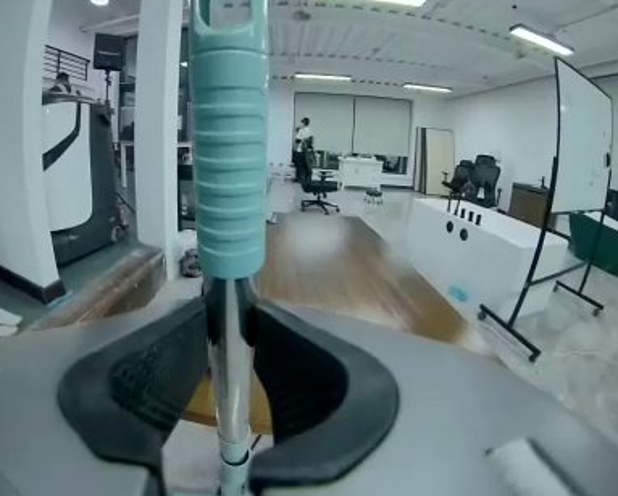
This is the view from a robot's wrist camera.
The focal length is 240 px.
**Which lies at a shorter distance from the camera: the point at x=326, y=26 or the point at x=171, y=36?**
the point at x=171, y=36

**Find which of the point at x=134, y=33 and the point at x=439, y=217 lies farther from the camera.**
the point at x=134, y=33

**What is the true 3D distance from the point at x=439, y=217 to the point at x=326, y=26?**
298 cm

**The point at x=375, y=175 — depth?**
587 cm

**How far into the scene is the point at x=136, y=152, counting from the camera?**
126 cm

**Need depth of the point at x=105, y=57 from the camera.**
111 cm

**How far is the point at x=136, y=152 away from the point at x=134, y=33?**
757 cm

